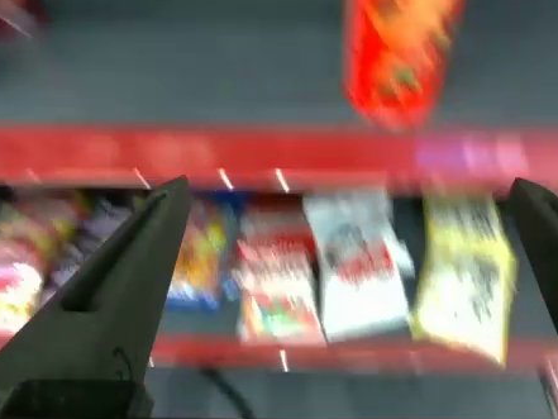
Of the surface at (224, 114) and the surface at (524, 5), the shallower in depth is the surface at (224, 114).
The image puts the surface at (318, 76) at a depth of 33.7 cm.
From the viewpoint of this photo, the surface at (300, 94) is 32.2 cm away.
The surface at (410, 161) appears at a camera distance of 29.7 cm.
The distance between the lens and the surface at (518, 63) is 33.5 cm.
